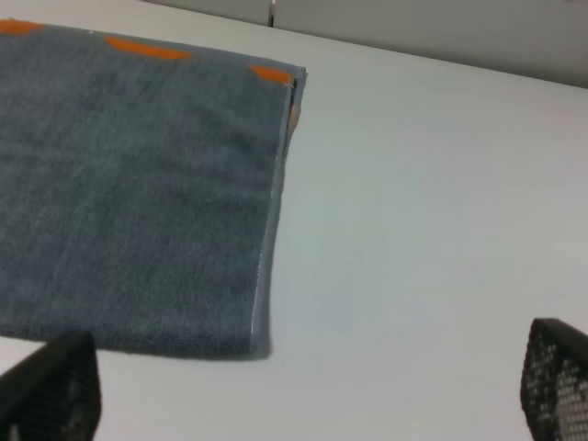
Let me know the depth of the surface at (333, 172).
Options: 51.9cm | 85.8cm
51.9cm

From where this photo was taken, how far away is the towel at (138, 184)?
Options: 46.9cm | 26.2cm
46.9cm

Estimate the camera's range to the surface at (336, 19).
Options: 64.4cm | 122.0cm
64.4cm

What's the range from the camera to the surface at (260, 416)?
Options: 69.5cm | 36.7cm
36.7cm

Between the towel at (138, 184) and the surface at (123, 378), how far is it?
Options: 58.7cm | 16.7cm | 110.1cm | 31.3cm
16.7cm

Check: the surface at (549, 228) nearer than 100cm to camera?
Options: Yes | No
Yes

